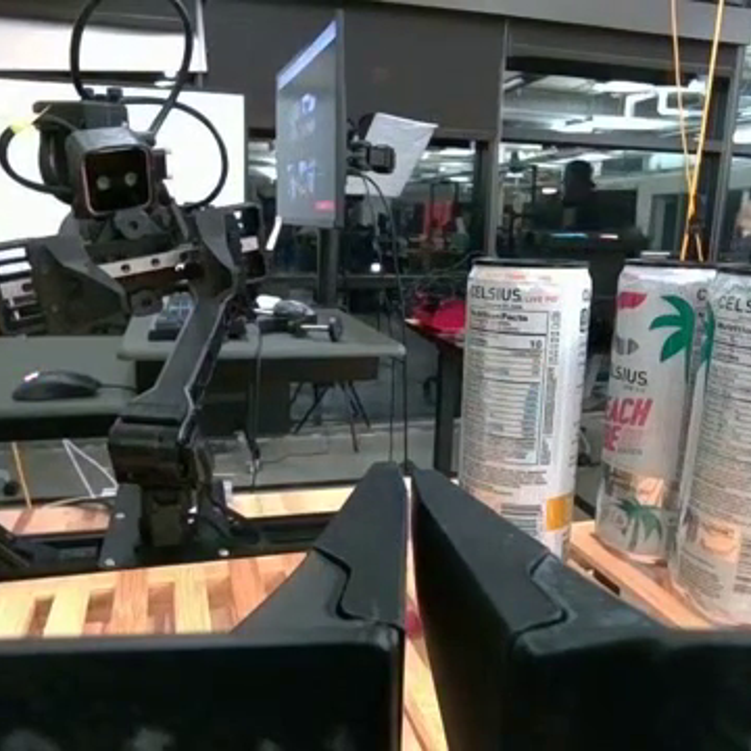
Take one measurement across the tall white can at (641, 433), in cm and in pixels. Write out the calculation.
Physical span ~ 15.2 cm
Edge pixels: (623, 550), (669, 262)
Span in pixels = sqrt((669 - 623)**2 + (550 - 262)**2) = 292 px
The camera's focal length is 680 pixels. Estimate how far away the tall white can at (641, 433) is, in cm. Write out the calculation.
Depth = focal length * physical span / span in pixels = 680 * 15.2 / 292 = 35.4 cm
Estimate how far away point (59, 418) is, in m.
1.033
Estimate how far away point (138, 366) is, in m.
1.073
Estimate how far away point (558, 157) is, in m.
3.577
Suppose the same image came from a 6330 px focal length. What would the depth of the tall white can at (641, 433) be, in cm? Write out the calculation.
Depth = focal length * physical span / span in pixels = 6330 * 15.2 / 292 = 329.5 cm
